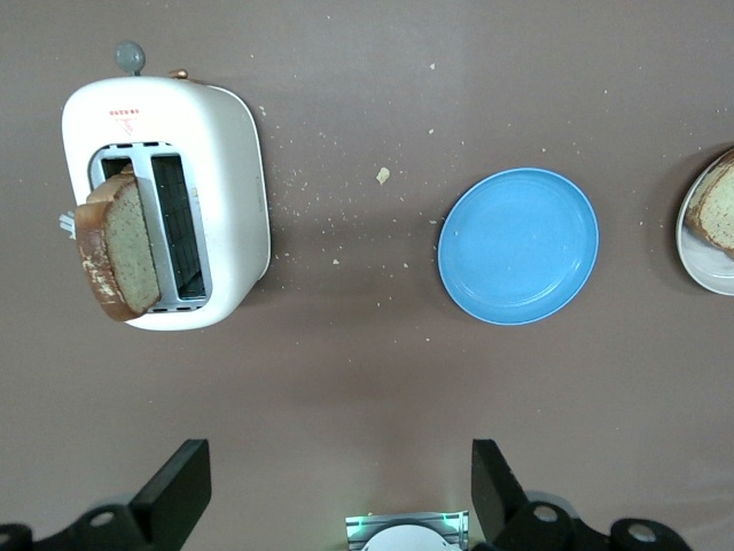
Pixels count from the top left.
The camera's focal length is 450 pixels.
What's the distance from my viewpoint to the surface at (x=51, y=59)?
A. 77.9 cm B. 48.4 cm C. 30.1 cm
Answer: B
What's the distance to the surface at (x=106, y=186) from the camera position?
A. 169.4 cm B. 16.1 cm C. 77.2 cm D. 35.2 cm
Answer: D
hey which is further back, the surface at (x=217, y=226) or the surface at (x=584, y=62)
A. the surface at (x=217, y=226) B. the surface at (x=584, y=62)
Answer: B
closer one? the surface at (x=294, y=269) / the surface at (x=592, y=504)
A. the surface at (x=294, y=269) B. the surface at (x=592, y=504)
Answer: A
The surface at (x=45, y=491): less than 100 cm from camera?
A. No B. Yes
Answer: B
